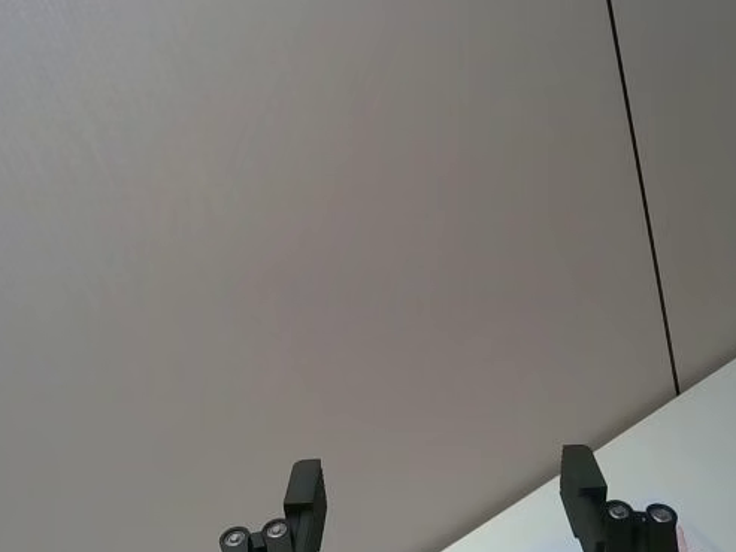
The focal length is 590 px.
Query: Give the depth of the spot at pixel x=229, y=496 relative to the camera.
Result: 357 mm.
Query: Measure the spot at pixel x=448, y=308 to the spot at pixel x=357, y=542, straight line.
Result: 168 mm.
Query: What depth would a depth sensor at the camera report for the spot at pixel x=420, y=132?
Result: 371 mm.
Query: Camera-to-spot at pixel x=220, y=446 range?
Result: 351 mm.
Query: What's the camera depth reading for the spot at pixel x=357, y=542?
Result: 393 mm.
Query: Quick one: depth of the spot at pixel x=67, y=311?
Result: 311 mm.
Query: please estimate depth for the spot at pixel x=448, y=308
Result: 397 mm.
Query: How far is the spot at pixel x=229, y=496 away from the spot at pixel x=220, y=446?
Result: 32 mm.
